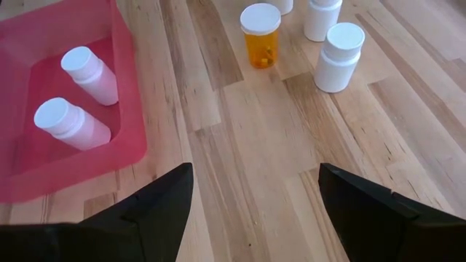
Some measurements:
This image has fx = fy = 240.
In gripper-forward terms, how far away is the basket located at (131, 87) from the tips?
19.9 centimeters

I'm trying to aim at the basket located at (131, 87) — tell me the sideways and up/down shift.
left 14.4 centimeters; up 0.4 centimeters

